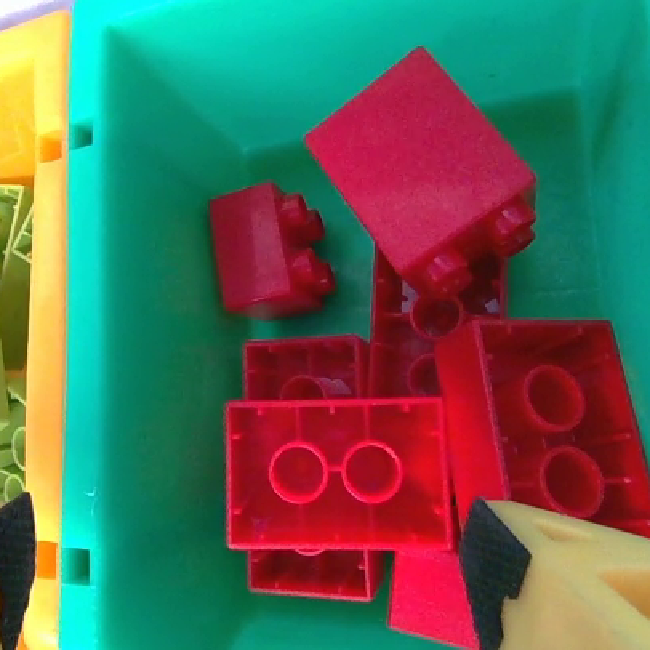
In the wrist camera image, what side-to-side and up-down translation aligns the tool tip with the red lego near [428, 175]?
37 mm right / 39 mm up
how far do I still have to push forward to be even with the red lego near [428, 175]
57 mm
